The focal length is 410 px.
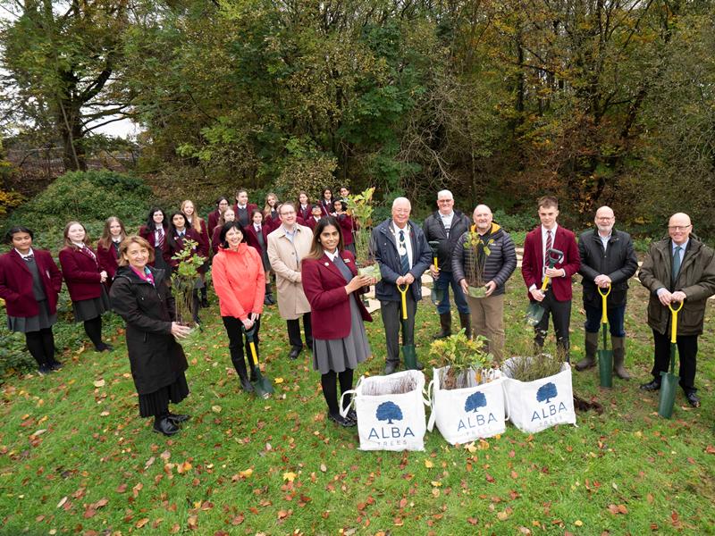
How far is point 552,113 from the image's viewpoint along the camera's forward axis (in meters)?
14.7

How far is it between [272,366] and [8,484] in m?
2.78

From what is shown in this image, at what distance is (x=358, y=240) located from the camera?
22.1ft

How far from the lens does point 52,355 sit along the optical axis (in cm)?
609

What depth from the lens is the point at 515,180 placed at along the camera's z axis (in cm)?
1614

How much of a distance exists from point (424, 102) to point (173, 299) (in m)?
12.7

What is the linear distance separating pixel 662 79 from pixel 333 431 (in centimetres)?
1307

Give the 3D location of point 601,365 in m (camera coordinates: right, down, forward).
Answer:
(2.69, 1.08, 4.52)

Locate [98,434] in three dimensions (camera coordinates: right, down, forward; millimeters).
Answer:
(-2789, 1797, 4426)

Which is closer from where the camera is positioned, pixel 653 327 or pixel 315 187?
pixel 653 327

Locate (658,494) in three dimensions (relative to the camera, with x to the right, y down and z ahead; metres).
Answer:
(2.33, 1.75, 3.18)

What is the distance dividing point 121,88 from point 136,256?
16391 millimetres

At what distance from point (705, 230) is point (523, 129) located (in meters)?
7.62

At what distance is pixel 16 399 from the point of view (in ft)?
17.6

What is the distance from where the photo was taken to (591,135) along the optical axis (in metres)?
13.9

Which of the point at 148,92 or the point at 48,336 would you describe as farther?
the point at 148,92

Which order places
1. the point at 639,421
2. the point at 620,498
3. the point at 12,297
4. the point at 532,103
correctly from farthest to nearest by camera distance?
the point at 532,103
the point at 12,297
the point at 639,421
the point at 620,498

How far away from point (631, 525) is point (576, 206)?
1372 cm

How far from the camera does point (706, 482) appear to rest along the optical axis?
10.8 ft

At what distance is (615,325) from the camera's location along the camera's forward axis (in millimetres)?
4711

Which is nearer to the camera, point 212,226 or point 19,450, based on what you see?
point 19,450

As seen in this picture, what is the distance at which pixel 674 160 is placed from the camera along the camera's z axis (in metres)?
10.9

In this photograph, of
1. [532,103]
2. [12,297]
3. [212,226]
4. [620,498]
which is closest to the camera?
[620,498]
